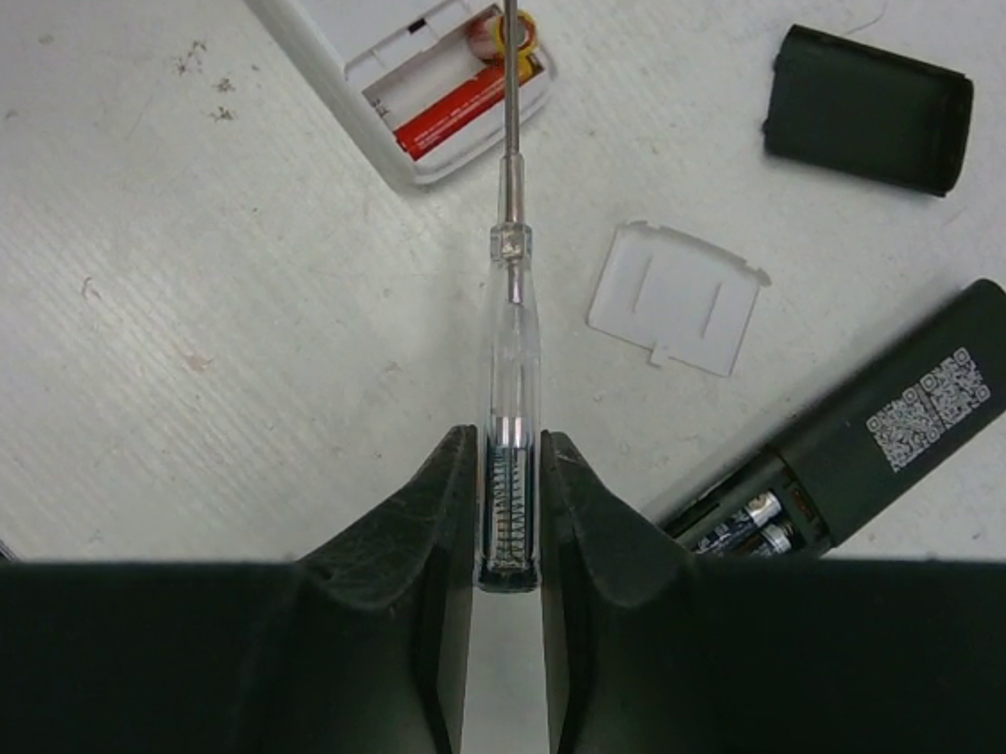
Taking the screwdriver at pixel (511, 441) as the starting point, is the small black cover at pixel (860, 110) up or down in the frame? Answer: Up
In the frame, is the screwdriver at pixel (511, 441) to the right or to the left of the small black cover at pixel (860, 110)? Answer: Left
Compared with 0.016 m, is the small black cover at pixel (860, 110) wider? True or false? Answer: True
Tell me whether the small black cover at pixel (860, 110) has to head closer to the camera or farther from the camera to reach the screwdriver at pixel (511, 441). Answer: Closer
